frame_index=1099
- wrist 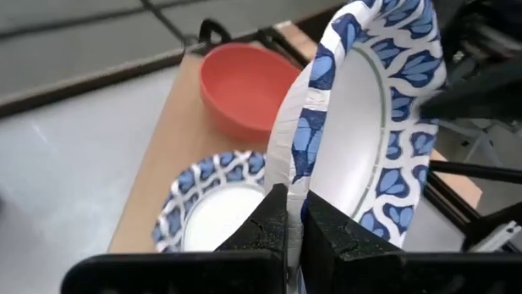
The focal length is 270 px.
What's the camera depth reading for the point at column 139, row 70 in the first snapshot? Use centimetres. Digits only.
59.0

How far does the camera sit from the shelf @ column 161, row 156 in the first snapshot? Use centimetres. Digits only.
33.5

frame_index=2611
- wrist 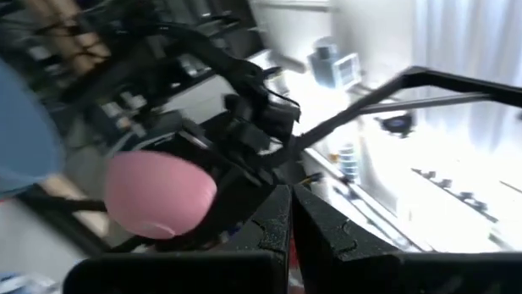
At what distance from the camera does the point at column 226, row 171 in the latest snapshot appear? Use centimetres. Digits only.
46.6

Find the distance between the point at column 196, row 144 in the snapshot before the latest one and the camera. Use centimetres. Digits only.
35.9

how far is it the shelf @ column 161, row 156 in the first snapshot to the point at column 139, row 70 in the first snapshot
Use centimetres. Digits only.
33.9

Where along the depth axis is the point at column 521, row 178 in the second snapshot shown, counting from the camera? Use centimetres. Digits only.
182.3

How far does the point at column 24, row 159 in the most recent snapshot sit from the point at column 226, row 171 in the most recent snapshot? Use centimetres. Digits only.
29.4

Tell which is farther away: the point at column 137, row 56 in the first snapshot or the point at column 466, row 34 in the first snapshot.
point at column 137, row 56 in the first snapshot

